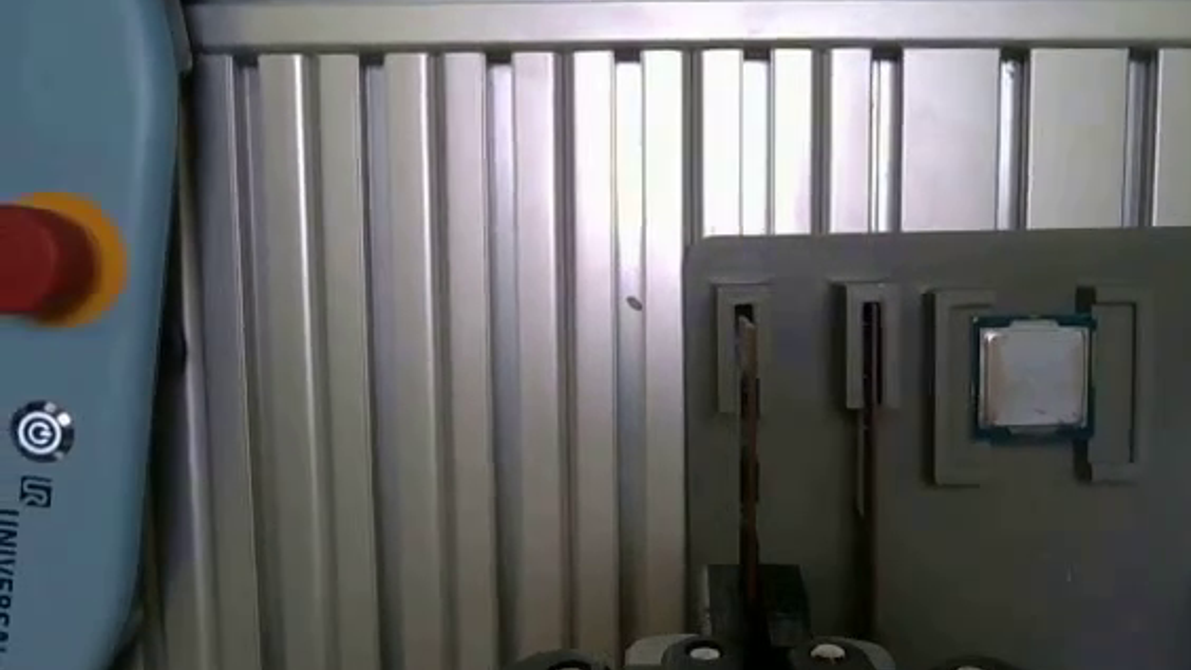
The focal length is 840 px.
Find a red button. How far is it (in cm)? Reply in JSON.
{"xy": [45, 248], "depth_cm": 21.2}
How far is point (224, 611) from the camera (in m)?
0.271
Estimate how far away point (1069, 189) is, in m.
0.256
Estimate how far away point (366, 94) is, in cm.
26.1
